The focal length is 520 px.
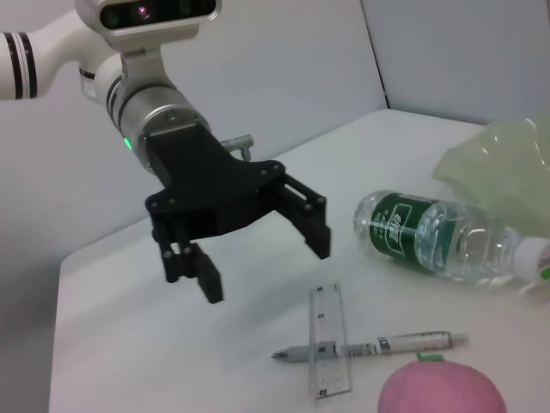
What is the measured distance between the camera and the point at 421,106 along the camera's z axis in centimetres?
84.0

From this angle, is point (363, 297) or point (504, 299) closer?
point (504, 299)

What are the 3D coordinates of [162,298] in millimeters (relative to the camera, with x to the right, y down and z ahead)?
(-132, 102, 586)

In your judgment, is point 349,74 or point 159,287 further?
point 349,74

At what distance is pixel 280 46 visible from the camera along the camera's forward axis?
33.38 inches

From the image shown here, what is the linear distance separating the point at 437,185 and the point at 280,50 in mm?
384

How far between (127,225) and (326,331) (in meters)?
0.51

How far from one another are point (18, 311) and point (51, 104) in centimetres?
32.8

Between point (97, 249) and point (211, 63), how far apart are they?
13.32 inches

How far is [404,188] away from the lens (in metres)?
0.62

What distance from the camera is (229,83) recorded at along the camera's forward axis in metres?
0.84

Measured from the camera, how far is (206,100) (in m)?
0.84

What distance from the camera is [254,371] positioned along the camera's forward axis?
421 mm

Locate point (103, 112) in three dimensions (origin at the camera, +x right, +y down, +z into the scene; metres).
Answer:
(-0.266, -0.142, 0.785)

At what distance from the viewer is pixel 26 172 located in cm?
76.6

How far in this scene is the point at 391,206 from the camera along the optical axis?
0.46m

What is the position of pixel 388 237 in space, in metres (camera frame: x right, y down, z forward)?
(0.093, 0.027, 0.453)

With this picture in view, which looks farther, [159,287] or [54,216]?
[54,216]

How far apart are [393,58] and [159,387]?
63.8cm

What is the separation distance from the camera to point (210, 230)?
32.0 cm

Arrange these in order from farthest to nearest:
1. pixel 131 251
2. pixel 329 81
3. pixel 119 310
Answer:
pixel 329 81
pixel 131 251
pixel 119 310

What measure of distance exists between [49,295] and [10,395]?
0.605 feet

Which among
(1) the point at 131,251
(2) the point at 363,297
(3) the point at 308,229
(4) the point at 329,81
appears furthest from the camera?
(4) the point at 329,81
